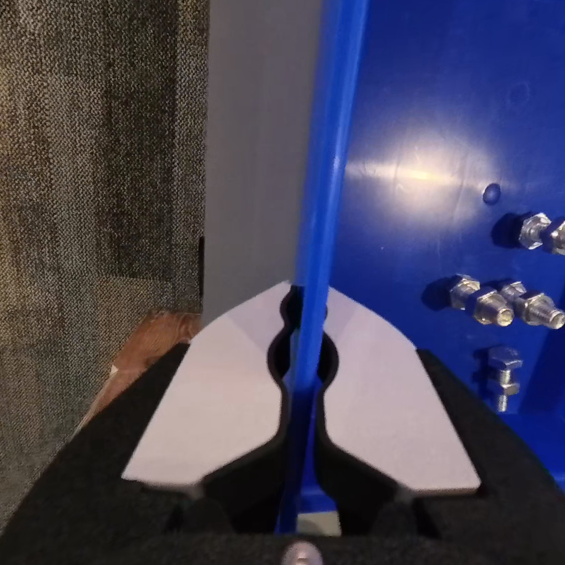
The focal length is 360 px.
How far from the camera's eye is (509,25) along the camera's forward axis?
0.155 m

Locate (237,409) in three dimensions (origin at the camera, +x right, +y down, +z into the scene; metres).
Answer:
(-0.009, 0.027, 0.075)

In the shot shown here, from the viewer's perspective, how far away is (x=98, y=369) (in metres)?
0.969

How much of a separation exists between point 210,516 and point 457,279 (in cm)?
16.4

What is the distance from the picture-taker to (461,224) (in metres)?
0.177

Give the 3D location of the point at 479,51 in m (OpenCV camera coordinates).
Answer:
(0.083, -0.095, 0.157)

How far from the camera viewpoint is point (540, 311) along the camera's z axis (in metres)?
0.169

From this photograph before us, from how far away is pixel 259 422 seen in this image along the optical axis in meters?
0.072

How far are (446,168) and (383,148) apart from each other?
0.032 metres

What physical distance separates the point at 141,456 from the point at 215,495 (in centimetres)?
1.6

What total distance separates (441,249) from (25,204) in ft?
3.073

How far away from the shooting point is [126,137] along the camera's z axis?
2.732 ft

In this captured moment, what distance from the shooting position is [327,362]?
0.098 m

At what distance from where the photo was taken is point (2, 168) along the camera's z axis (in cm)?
83.2

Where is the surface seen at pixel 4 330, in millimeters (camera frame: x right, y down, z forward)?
(-666, 122, 923)

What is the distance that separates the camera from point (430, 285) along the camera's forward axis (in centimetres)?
18.4

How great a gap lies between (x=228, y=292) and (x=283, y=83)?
0.092m
